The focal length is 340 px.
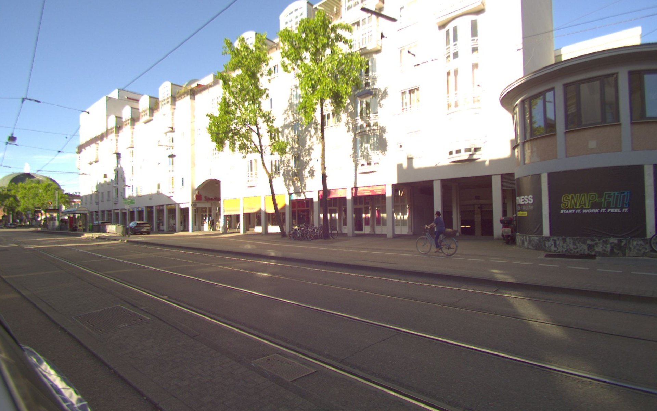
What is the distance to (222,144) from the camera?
2328 cm

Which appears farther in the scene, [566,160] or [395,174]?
[395,174]

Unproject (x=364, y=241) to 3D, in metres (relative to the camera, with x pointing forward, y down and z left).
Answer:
(20.31, 2.17, -2.42)

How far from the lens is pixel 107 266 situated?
11.9 m

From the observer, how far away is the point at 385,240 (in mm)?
20825

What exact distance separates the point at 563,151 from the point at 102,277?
15667 millimetres

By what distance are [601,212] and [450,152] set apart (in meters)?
9.72

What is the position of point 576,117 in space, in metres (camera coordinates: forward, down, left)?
(12.10, -2.97, -8.97)

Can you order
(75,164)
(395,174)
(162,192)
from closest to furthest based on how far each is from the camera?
(395,174) < (162,192) < (75,164)

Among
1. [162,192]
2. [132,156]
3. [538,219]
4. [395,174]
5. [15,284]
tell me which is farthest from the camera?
[132,156]

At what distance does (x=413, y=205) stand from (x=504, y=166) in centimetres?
760

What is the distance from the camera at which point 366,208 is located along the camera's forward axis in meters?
27.3

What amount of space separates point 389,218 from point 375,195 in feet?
15.5

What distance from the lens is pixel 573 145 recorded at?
1214cm

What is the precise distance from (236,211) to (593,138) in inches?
1127

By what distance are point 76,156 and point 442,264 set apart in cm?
8313

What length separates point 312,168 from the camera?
88.9ft

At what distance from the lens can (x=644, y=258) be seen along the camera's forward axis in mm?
10292

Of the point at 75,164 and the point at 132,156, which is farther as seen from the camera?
the point at 75,164

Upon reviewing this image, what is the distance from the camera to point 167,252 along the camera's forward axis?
55.6 ft

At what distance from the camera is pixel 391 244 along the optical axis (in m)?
18.5

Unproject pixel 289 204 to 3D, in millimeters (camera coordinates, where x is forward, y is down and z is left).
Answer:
(28965, 60, 2872)

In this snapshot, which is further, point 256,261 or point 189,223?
point 189,223
